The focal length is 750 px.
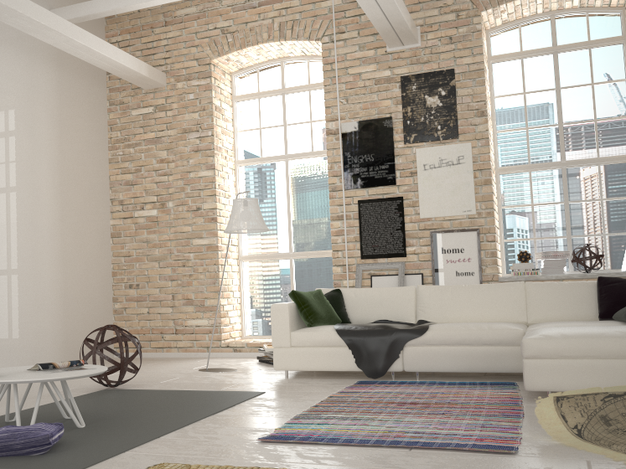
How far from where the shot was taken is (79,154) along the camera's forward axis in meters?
9.07

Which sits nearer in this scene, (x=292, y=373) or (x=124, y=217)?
(x=292, y=373)

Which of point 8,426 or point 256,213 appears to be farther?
point 256,213

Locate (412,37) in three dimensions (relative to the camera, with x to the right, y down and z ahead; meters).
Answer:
(1.07, -2.15, 8.40)

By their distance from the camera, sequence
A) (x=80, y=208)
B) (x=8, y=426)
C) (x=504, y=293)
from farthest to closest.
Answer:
(x=80, y=208) → (x=504, y=293) → (x=8, y=426)

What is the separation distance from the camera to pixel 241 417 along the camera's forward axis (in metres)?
4.66

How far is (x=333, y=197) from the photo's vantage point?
8.82 metres

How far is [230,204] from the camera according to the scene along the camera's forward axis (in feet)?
31.7

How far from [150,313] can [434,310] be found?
398 cm

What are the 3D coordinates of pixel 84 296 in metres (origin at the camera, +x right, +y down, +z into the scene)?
(-2.82, 0.77, 8.96)

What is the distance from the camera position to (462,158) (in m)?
8.41

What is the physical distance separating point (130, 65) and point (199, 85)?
1040 mm

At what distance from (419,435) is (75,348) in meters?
5.81

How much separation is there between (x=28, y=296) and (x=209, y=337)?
231 centimetres

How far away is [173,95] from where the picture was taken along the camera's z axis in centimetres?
951

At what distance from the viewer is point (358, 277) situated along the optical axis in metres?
8.60

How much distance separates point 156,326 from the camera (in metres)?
9.39

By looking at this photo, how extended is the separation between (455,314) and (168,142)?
14.6 ft

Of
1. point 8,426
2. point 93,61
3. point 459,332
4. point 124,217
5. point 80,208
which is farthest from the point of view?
point 124,217

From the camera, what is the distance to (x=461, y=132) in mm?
8452

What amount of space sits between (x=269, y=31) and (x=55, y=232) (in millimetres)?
3558

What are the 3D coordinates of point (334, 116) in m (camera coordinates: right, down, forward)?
(0.24, -1.38, 8.87)

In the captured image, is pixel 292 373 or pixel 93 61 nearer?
pixel 292 373
